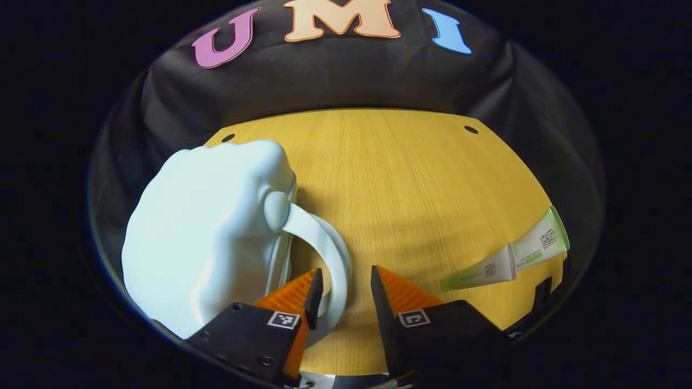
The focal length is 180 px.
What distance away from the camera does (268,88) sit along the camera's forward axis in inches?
17.51

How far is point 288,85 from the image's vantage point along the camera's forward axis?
0.45 meters

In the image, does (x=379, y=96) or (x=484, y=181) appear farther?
(x=379, y=96)

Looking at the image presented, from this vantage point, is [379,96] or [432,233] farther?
[379,96]

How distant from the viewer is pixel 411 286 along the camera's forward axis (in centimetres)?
10.0

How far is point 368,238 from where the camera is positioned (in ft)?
0.73

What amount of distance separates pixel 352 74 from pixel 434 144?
37.3 centimetres

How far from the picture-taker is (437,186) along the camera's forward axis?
0.27 m

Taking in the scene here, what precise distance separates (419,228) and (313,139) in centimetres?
32.1

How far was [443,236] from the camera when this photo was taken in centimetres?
21.4

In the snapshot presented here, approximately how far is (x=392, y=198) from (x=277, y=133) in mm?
380

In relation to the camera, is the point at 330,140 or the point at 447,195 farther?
the point at 330,140

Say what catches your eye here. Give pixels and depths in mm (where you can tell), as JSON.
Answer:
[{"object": "suitcase", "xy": [208, 237]}, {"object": "wooden table", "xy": [411, 183], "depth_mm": 281}]

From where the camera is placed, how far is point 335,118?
1.542 feet

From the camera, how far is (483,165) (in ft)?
1.02

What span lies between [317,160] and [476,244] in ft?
1.08

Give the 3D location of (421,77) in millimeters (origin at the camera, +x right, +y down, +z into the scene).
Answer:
(261, -463, 410)

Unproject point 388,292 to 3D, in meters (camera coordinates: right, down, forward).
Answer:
(0.028, 0.071, 0.095)
